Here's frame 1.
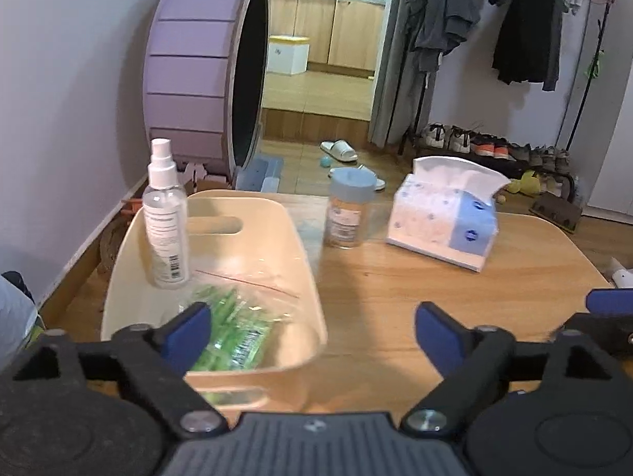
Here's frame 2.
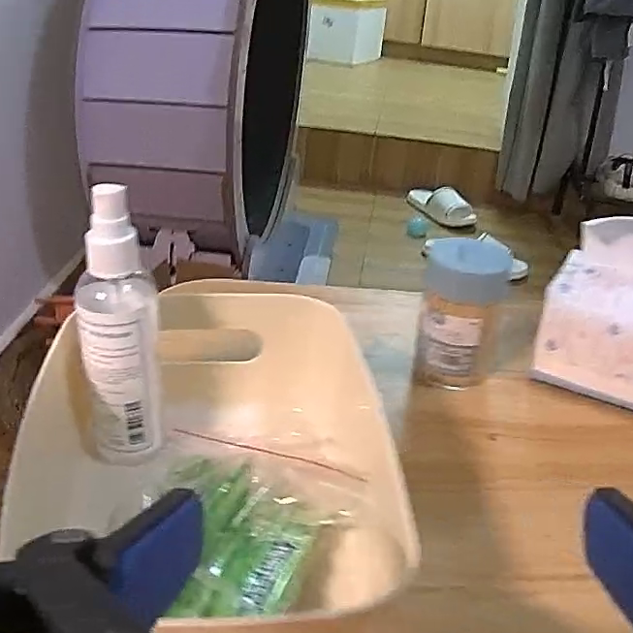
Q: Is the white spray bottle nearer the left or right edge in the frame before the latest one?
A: Left.
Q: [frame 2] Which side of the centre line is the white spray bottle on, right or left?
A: Left.
